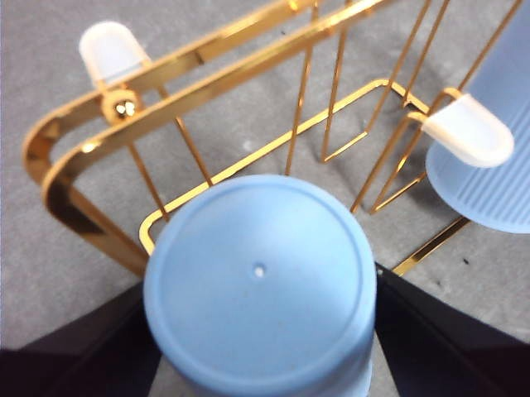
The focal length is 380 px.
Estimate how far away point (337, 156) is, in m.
0.290
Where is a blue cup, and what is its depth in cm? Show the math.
Location: (260, 284)
Edge pixels: (144, 286), (375, 286)
Size in pixels = 375 - 144 = 231 px
Real size ≈ 5.3 cm
Depth = focal length * real size / size in pixels = 380 * 5.3 / 231 = 8.7 cm
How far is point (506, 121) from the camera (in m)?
0.172
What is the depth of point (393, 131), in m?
0.299
